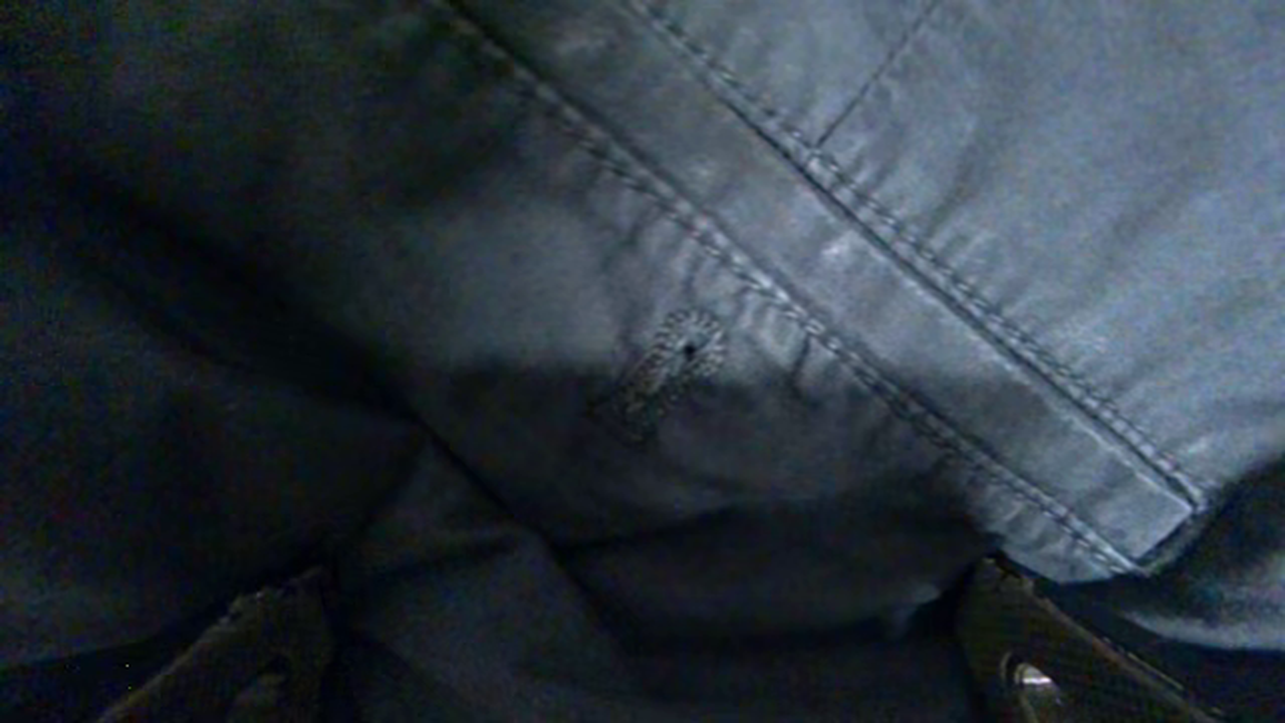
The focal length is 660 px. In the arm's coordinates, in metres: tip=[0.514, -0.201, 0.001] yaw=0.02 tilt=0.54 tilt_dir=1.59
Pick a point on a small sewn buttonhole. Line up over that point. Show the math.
Small sewn buttonhole: at (663, 372)
Spot straight below the gripper: (642, 578)
Gap right in the picture ≈ 0.004 m
Gap up in the picture ≈ 0.033 m
Picture right, in the arm's axes = (cos(yaw), sin(yaw)) = (cos(0.02), sin(0.02)) = (1.000, 0.020)
Picture up, in the arm's axes = (-sin(yaw), cos(yaw)) = (-0.020, 1.000)
Move = gap right · picture right + gap up · picture up = 0.004 · (1.000, 0.020) + 0.033 · (-0.020, 1.000) = (0.003, 0.033) m
Goal = tip + move = (0.514, -0.201) + (0.003, 0.033) = (0.517, -0.168) m
Distance to move = √(0.003² + 0.033²) = 0.033 m
Lined up to begin with (within 0.02 m)? 0.033 ≥ 0.02, so no
